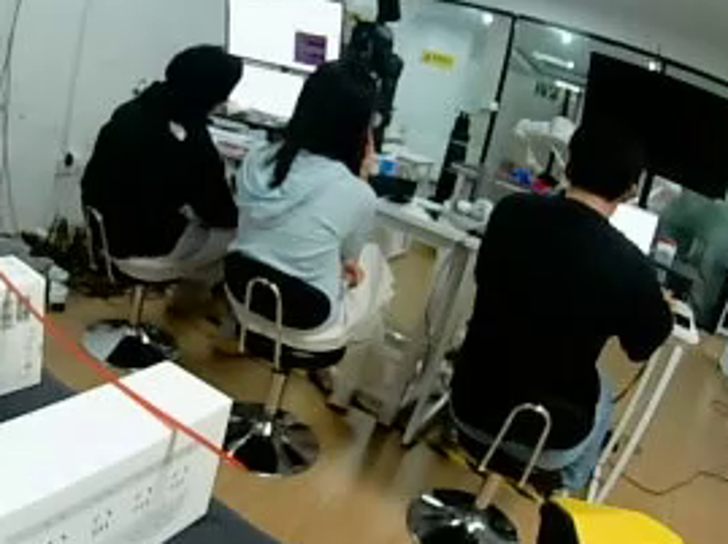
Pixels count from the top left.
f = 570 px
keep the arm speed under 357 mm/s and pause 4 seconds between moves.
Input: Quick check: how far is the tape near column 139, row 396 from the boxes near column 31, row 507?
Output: 0.11 m.
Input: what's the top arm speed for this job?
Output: the arm should stay under 357 mm/s.
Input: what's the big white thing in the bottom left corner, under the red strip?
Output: a white box
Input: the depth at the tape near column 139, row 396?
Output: 0.32 m.
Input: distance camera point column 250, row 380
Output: 2.09 m.
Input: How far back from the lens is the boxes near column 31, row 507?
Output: 0.22 m.
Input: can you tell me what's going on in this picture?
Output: three people seen from behind are sitting on stools at desks in a workspace, with bright screens in front of them and white boxes in the foreground.
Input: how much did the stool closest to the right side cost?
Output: can't tell from a photo
